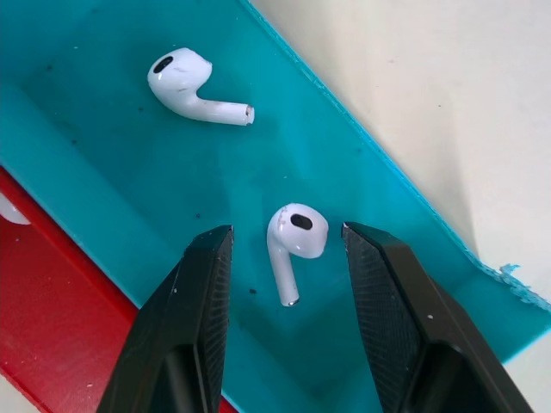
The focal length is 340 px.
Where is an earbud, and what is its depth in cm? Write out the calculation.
Location: (297, 228)
Endpoints: (275, 278), (311, 207)
Size in the image = √((311 - 275)² + (278 - 207)²) = 80 px
True size ≈ 2.6 cm
Depth = focal length × true size / size in the image = 340 × 2.6 / 80 = 11.1 cm
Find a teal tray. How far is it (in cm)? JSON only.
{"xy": [134, 178], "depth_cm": 11.4}
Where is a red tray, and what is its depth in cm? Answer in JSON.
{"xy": [67, 367], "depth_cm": 12.1}
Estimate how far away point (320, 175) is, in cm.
11.2
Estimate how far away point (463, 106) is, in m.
0.115
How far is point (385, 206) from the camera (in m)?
0.112
